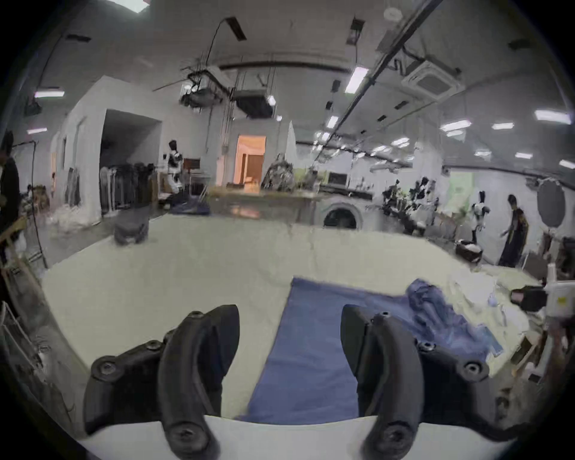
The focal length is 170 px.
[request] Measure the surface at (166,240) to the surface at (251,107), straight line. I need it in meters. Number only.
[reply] 5.955
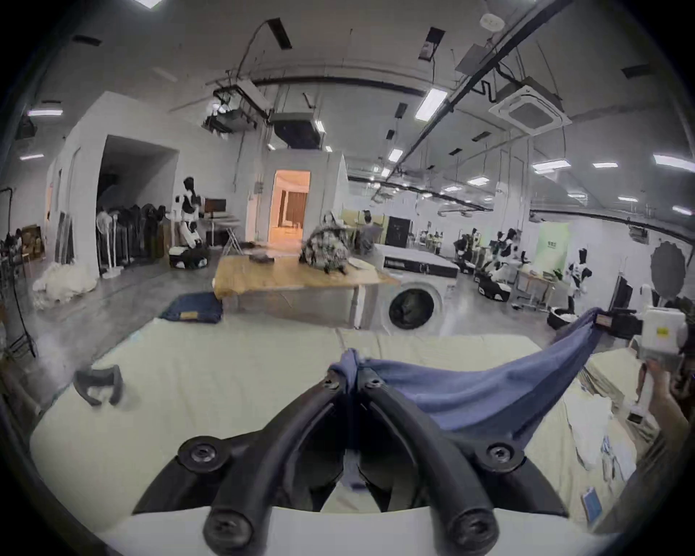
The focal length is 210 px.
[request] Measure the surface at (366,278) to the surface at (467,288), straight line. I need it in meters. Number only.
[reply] 4.224
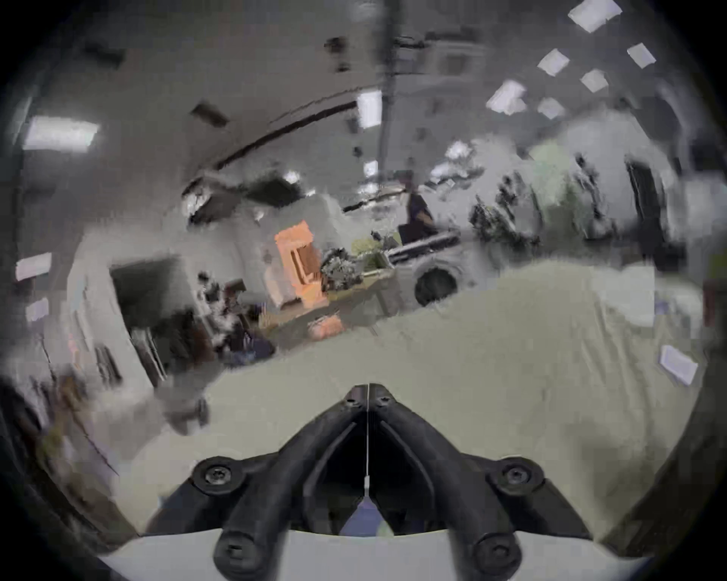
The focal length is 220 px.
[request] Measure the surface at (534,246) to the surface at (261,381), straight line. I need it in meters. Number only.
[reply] 4.860
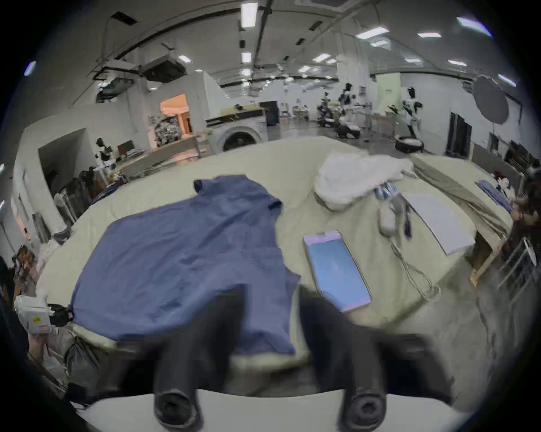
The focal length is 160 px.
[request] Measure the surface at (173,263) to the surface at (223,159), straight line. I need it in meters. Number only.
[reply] 0.719
